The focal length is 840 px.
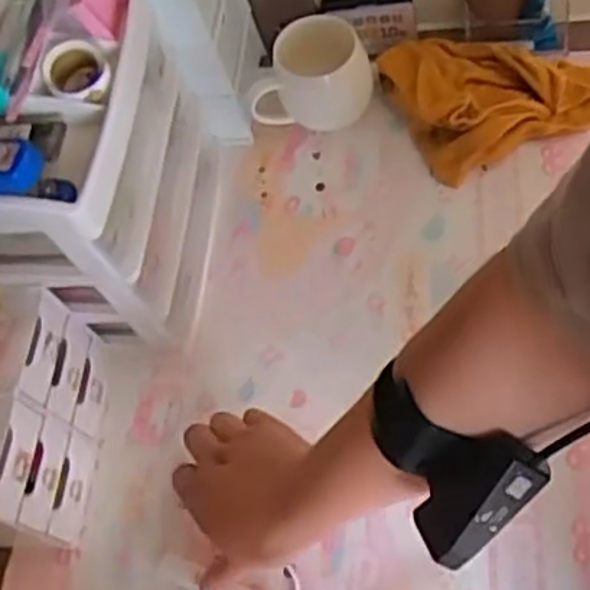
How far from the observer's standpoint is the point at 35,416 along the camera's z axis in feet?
2.076

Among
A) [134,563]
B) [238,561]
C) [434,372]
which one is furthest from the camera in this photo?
[134,563]

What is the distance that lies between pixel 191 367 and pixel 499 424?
1.169 ft

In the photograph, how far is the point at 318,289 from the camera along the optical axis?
2.427 ft

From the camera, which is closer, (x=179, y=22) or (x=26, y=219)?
(x=26, y=219)

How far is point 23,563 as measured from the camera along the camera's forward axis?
0.691 meters

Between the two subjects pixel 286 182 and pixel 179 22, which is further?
pixel 286 182

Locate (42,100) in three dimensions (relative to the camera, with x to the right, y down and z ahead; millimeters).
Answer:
(-169, -135, 602)

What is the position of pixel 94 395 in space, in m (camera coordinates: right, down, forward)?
(-0.157, 0.079, 0.722)

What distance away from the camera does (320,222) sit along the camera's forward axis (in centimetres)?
78.0

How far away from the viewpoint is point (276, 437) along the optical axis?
23.26 inches

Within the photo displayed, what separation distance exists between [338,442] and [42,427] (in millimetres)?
246

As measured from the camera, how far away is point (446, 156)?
0.740m

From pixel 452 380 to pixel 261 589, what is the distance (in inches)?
11.45

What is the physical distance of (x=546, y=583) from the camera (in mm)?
594

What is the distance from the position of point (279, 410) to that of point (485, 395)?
1.012 feet

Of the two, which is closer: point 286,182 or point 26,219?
point 26,219

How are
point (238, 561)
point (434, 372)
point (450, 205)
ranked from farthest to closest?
point (450, 205) > point (238, 561) > point (434, 372)

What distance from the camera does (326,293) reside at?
73.5cm

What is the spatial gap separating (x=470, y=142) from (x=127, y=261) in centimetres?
31.4

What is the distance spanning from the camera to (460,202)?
0.743 metres

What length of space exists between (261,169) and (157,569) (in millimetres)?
367

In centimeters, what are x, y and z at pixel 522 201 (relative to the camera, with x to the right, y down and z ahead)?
(20.6, -8.4, 73.4)
